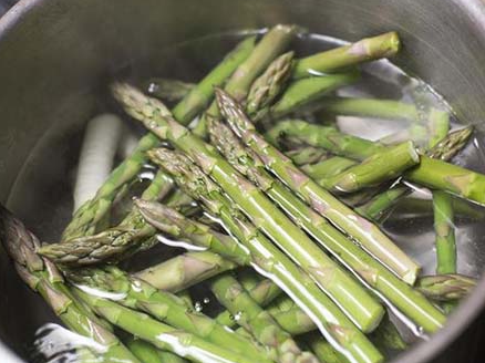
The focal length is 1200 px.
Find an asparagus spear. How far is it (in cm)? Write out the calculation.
Location: (257, 208)
Endpoints: (117, 84), (377, 321)
Size in the image = sqrt((377 - 117)**2 + (321 - 84)**2) = 352 px
Real size ~ 12.0 cm
Depth = focal length * real size / size in the image = 1200 * 12.0 / 352 = 40.9 cm
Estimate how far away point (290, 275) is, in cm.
40.0
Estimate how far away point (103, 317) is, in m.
0.407
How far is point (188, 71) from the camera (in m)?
0.486
